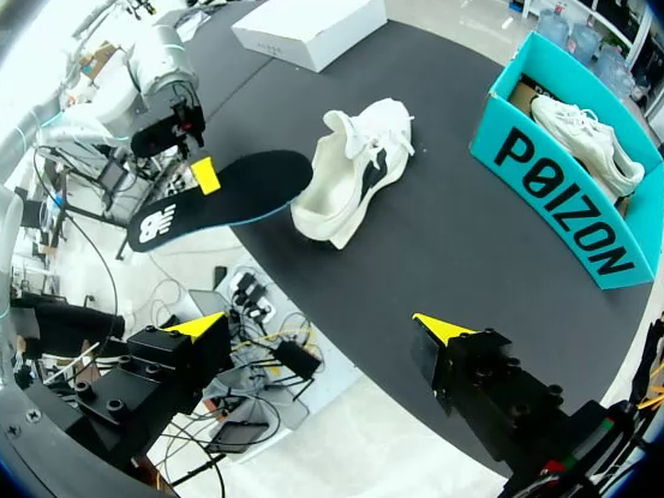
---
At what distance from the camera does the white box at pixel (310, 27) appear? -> 41.8 centimeters.
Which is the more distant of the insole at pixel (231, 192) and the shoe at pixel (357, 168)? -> The shoe.
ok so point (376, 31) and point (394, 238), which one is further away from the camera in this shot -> Point (376, 31).
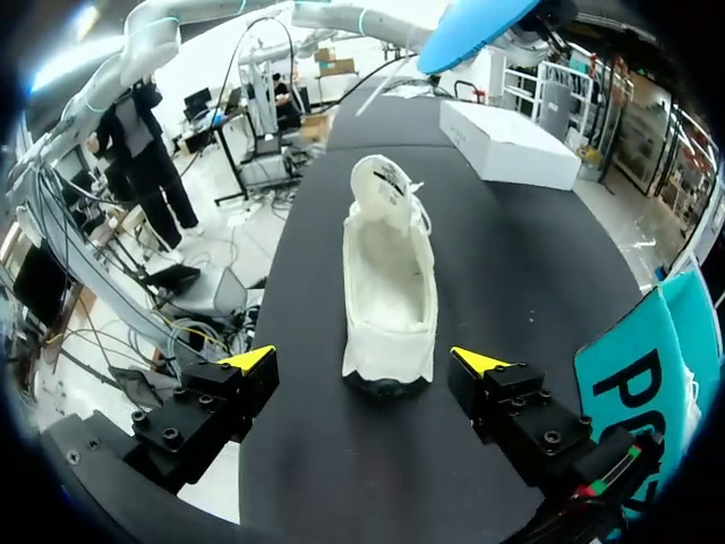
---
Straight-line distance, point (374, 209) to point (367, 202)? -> 0.9 centimeters.
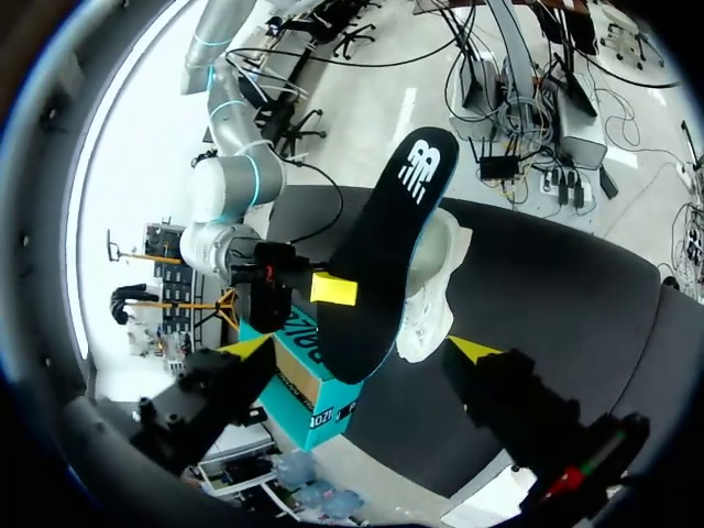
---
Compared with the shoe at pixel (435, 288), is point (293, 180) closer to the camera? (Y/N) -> N.
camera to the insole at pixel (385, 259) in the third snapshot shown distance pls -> 19.2 centimeters.
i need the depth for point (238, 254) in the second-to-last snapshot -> 144.6 centimeters.
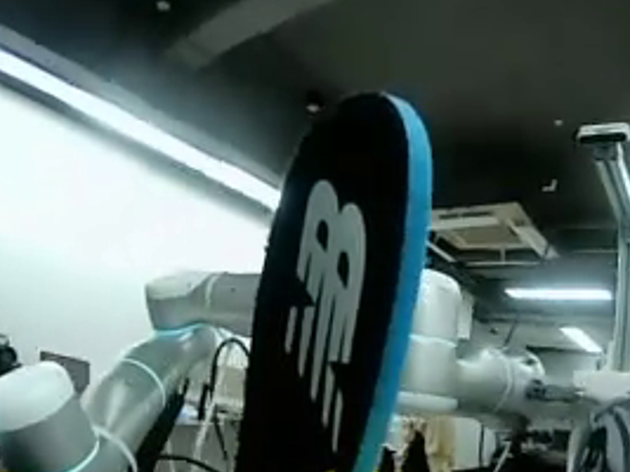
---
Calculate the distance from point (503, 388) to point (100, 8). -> 364.7 centimeters.
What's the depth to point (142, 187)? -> 363.0 centimeters.
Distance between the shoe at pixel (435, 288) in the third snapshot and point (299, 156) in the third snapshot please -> 228.8 centimeters.
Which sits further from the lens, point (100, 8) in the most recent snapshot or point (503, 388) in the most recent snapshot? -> Point (100, 8) in the most recent snapshot.
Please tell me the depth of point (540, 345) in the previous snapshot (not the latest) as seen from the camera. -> 29.0 centimeters.
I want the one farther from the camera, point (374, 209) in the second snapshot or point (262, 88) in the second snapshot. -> Point (262, 88) in the second snapshot.
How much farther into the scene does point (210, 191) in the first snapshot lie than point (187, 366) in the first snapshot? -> 19.5 centimeters.
